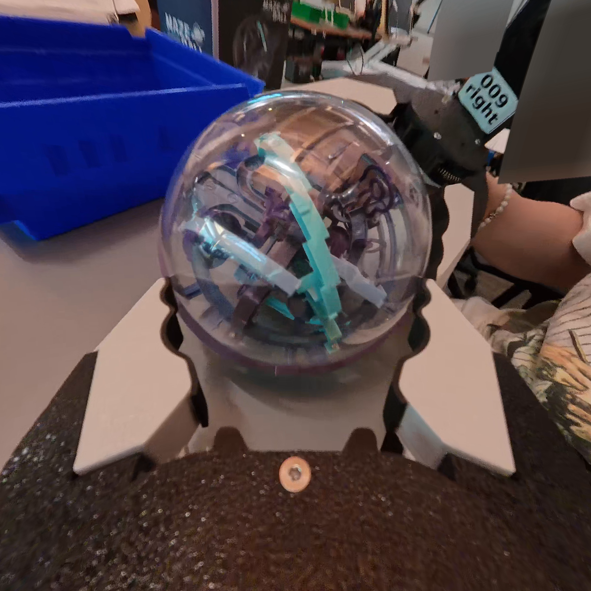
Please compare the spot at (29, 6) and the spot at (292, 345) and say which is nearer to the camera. spot at (292, 345)
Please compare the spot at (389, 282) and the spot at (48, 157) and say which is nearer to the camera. spot at (389, 282)
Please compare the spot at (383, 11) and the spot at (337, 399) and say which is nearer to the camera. spot at (337, 399)
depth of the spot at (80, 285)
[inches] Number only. 8.1
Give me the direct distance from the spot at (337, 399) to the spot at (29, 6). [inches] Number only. 19.8
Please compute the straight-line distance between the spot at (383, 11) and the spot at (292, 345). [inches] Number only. 51.1
